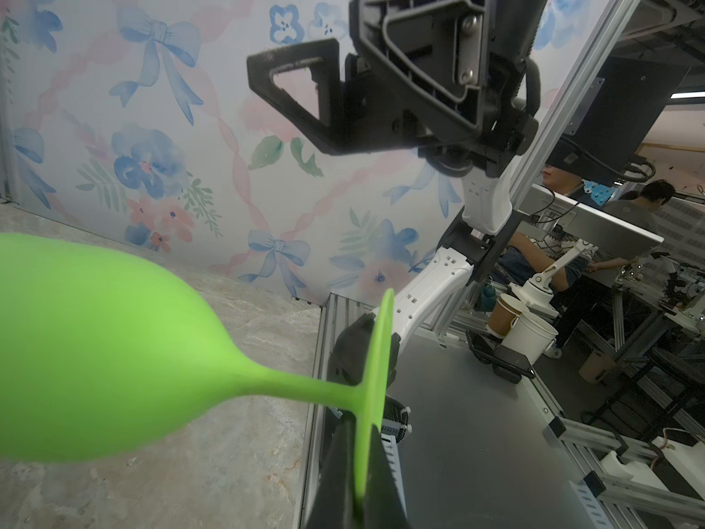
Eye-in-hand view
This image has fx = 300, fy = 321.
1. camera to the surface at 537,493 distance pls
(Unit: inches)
approximately 18.2 in
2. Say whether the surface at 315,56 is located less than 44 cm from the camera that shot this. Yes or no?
yes
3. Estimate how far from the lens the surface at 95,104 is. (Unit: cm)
approximately 58.3 cm
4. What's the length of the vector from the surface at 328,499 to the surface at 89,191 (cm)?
approximately 83.8 cm
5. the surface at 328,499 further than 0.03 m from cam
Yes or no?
yes
